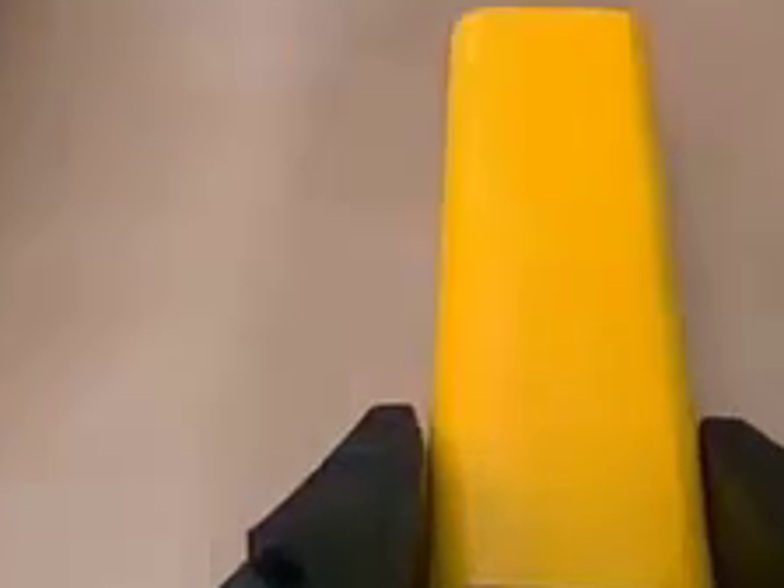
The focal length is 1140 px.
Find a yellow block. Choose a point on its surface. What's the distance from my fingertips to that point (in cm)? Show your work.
Where the fingertips would meet: pixel (576, 482), depth: about 11.0 cm
Yellow block: pixel (558, 320), depth: about 10.2 cm
Forward = object depth - fingertip depth = 10.2 - 11.0 = -0.8 cm
Right of the fingertips: about -0.2 cm
Down from the fingertips: about -1.6 cm
Total distance = sqrt(forward^2 + right^2 + down^2) = sqrt((-0.8)^2 + (-0.2)^2 + (-1.6)^2) = 1.8 cm
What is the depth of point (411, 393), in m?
0.134
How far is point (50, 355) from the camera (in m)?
0.141
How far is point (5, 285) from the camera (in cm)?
14.7
